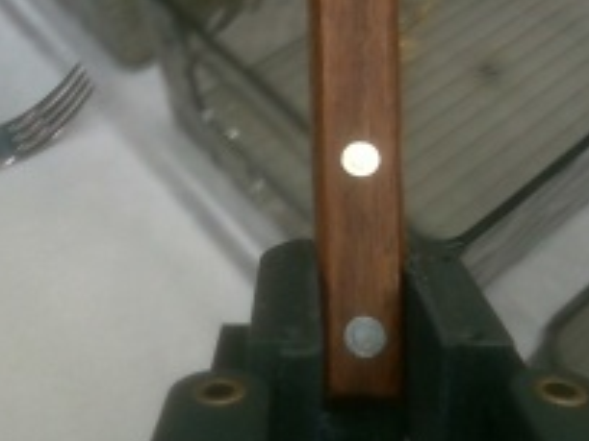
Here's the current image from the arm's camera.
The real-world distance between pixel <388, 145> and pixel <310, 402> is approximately 3.7 cm.
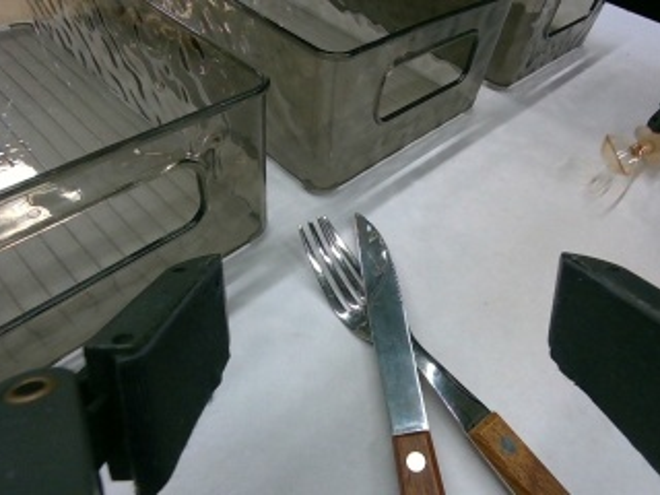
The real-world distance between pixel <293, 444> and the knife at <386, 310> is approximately 6.2 cm.
